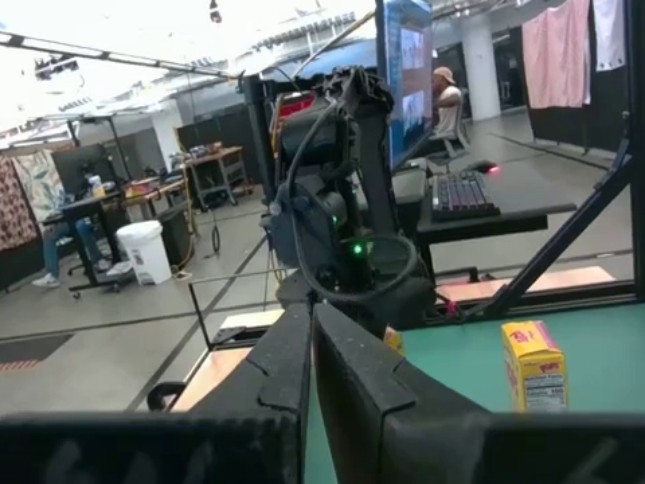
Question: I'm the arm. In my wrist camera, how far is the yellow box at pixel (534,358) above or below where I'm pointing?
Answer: To line the gripper up with the yellow box at pixel (534,358) in its own frame, it must move 7.7 in down.

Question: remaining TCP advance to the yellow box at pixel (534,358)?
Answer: In the gripper's forward direction, the gap from the tips to the yellow box at pixel (534,358) measures 10.5 in.

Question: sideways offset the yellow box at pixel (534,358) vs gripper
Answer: Measured sideways from the fingers, the position of the yellow box at pixel (534,358) is 9.8 in to the right.

